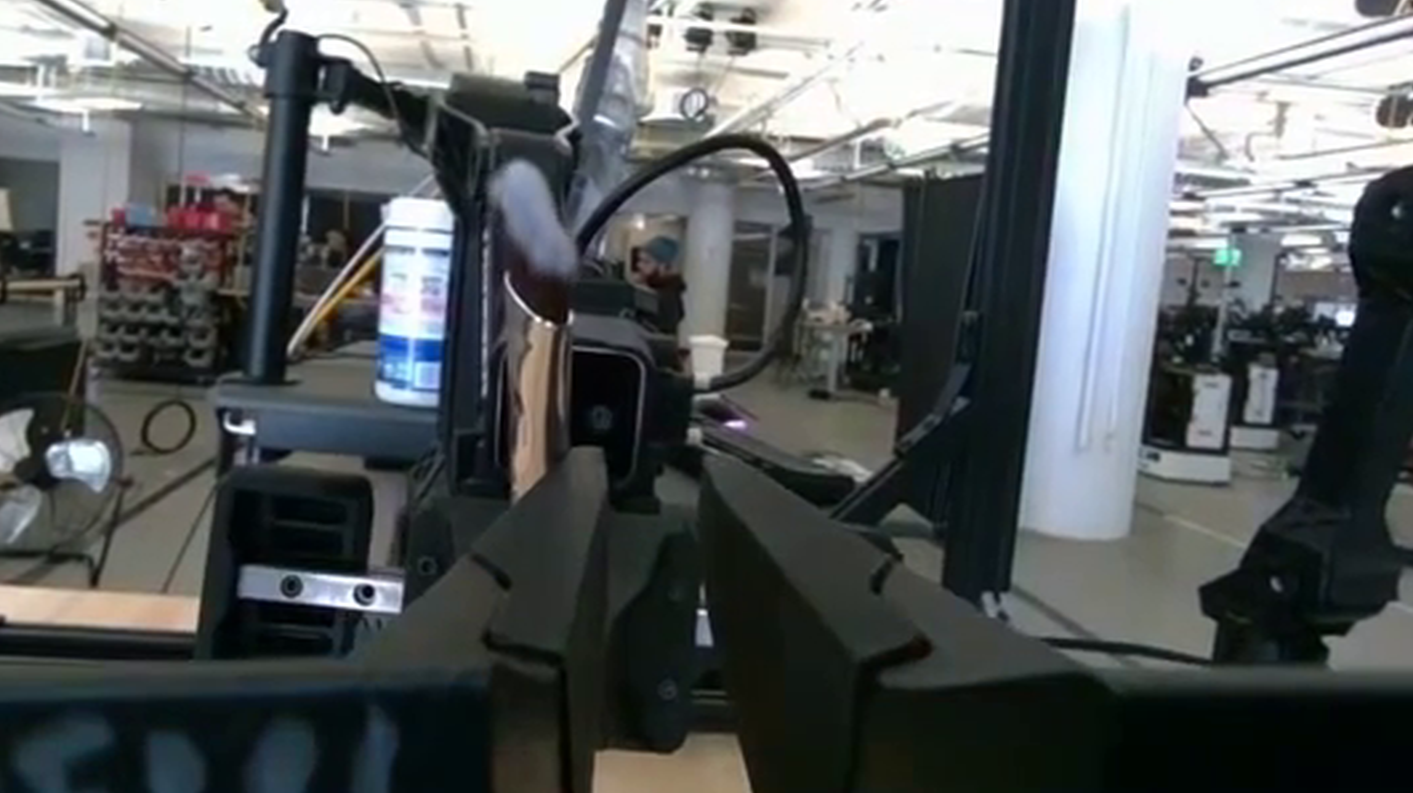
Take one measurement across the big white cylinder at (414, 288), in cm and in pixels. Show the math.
Real span ≈ 21.0 cm
Opposite edges: (408, 405), (420, 201)
Apparent span = √((420 − 408)² + (405 − 201)²) = 204 px
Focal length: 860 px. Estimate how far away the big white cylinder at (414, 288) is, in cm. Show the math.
Depth = focal length × real span ÷ apparent span = 860 × 21.0 ÷ 204 = 88.5 cm
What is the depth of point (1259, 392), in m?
4.959
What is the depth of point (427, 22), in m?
5.060
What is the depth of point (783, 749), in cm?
7.6
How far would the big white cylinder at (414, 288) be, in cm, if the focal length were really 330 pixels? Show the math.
Depth = focal length × real span ÷ apparent span = 330 × 21.0 ÷ 204 = 34.0 cm
